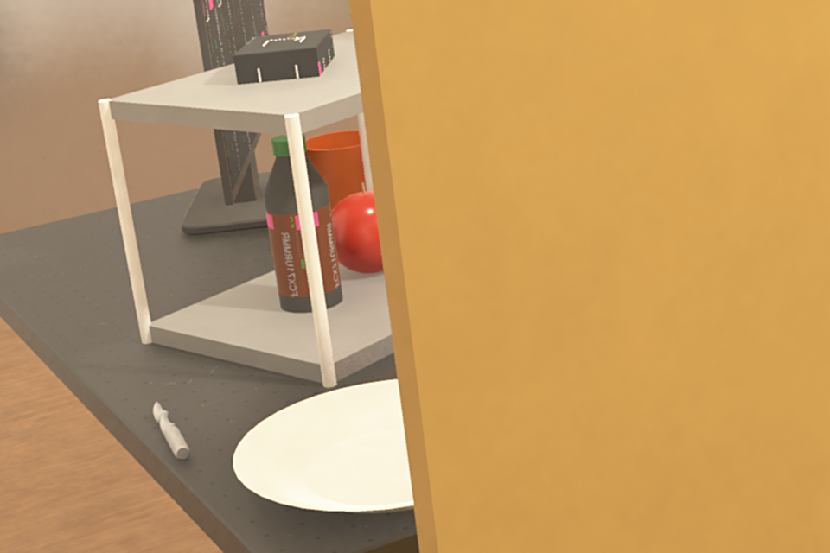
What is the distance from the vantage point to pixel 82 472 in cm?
307.0

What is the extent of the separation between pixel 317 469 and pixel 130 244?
0.37 meters

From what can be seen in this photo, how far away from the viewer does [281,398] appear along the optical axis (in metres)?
1.23

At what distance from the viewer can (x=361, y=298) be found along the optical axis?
1.39m

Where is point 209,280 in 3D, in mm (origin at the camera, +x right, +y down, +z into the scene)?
(-204, 4, 1547)

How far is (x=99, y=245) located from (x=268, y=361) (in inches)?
19.59

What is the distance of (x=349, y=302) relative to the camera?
4.528 ft

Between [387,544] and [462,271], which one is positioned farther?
[387,544]

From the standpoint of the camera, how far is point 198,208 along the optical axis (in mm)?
1781

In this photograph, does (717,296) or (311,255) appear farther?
(311,255)

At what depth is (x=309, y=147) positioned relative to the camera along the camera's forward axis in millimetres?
1634

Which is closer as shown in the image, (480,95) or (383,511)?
(480,95)

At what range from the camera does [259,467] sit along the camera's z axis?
106.6cm

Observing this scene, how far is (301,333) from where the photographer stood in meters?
1.32

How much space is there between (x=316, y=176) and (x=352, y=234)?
0.283 feet

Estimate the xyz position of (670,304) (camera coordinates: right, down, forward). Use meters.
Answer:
(0.118, 0.013, 0.717)

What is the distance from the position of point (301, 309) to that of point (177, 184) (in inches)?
131.52
